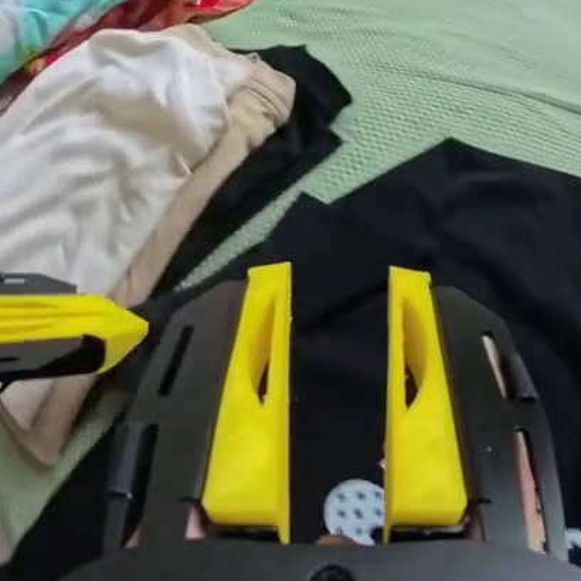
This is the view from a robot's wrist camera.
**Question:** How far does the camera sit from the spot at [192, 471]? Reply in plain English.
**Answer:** 3 in or so.

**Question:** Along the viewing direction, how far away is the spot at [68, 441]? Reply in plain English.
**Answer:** Depth: 11 in.

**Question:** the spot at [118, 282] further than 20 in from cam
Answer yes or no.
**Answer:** No.

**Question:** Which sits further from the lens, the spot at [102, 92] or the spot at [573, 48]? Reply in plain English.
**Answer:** The spot at [573, 48] is deeper.

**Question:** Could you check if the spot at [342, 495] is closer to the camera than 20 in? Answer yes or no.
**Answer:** Yes.

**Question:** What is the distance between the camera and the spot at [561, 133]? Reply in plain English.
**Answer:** Its depth is about 10 in.

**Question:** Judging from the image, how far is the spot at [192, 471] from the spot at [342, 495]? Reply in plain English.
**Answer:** Around 7 in.

